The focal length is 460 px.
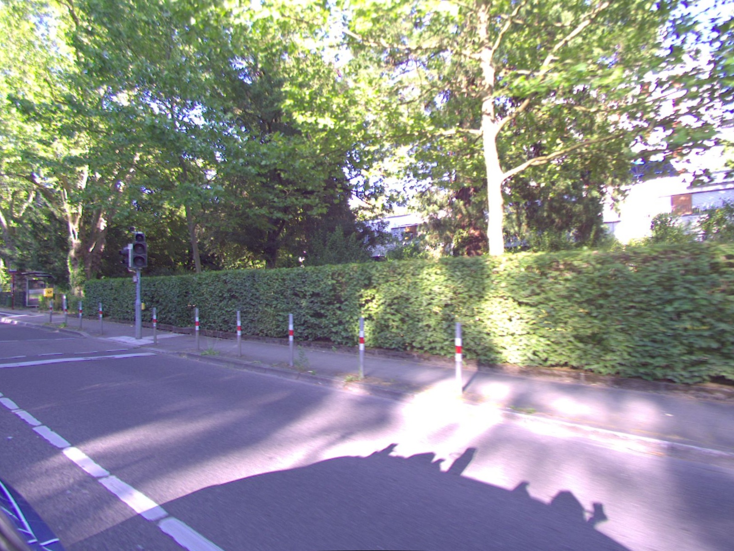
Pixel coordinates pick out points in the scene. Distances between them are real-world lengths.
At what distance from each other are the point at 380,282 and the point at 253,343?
15.6 ft

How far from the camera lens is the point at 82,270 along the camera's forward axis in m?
27.3

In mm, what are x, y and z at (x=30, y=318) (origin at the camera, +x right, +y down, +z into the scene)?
(-18156, 2270, 25038)

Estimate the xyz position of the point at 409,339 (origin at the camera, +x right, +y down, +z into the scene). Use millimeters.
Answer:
(808, 1172, 8663)

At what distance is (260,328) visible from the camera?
39.2 ft

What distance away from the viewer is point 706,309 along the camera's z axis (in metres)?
5.86

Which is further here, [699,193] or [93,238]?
[699,193]

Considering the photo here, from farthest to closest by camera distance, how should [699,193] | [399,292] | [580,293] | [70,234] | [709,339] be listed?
1. [699,193]
2. [70,234]
3. [399,292]
4. [580,293]
5. [709,339]

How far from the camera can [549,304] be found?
24.5 ft

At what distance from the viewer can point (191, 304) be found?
15.3 metres

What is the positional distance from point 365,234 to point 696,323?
19.6m

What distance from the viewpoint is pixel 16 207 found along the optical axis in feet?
120

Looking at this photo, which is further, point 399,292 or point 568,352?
point 399,292

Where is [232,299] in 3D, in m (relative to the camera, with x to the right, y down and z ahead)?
(-4.07, 0.71, 13.96)

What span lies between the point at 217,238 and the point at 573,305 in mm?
23603

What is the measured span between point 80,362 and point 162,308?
6205 mm

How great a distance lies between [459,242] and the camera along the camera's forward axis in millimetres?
23570

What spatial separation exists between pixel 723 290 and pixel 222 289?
11.4 metres

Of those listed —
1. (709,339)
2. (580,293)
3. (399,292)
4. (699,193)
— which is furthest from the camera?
(699,193)

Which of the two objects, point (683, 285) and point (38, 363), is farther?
point (38, 363)

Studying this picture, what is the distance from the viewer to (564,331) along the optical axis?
7.46 meters

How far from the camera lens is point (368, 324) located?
369 inches

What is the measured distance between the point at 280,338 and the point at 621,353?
7765mm
